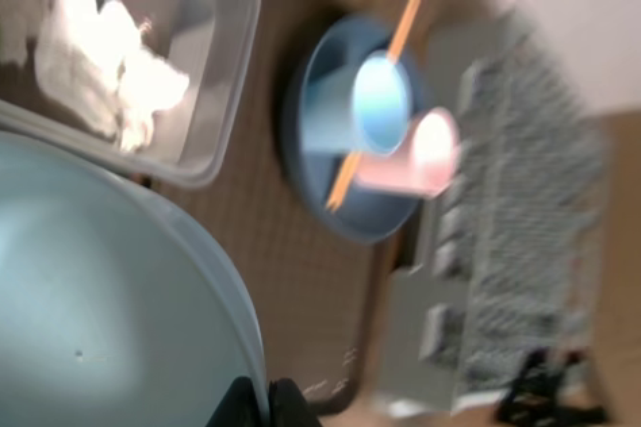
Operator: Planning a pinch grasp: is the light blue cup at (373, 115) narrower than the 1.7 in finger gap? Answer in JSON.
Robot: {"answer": false}
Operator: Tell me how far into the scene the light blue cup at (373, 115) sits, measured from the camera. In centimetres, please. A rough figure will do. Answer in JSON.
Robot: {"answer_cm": 39}
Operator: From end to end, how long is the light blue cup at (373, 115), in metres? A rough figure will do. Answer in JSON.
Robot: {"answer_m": 0.09}
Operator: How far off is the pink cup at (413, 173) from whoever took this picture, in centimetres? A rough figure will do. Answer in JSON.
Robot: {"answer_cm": 39}
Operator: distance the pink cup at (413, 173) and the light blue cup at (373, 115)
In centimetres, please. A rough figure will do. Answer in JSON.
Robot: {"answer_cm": 6}
